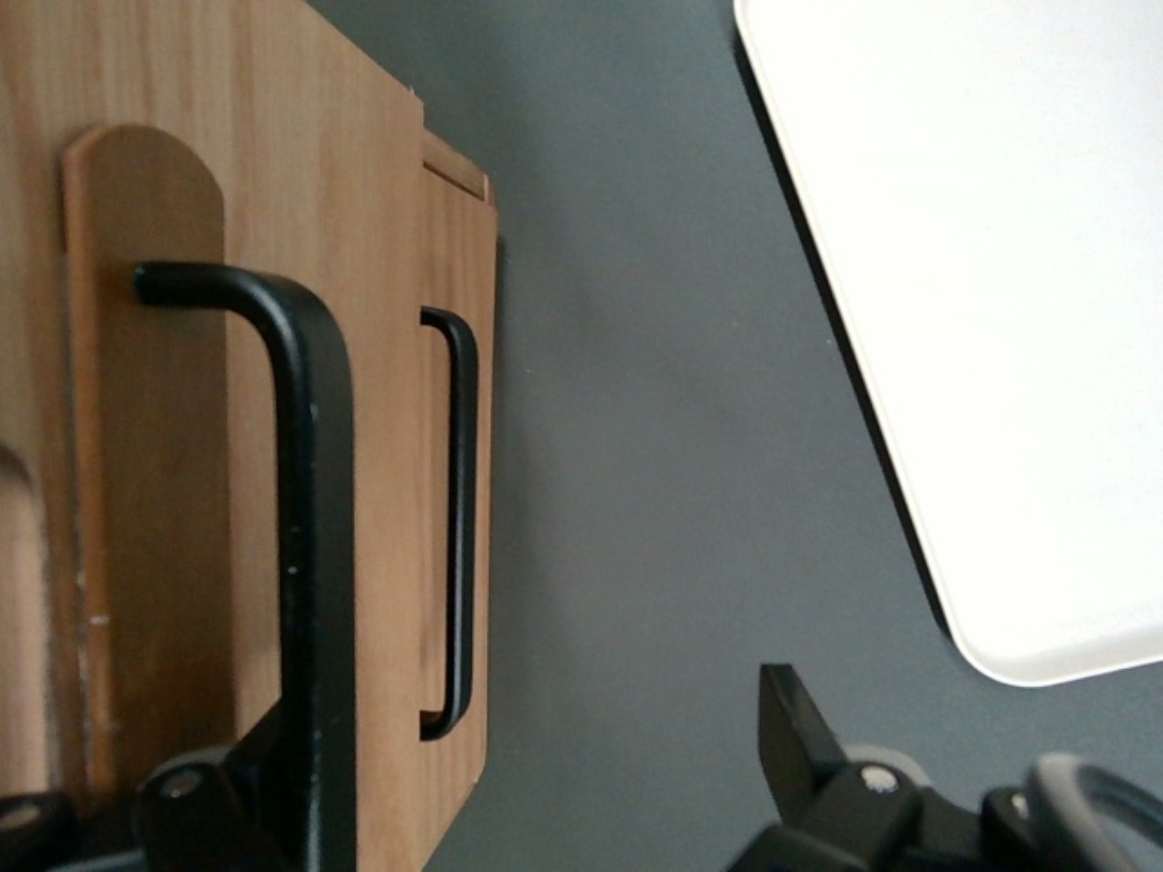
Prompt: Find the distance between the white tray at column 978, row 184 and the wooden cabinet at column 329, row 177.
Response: I get 29.6 cm.

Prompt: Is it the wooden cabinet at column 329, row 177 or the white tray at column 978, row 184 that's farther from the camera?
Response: I think the white tray.

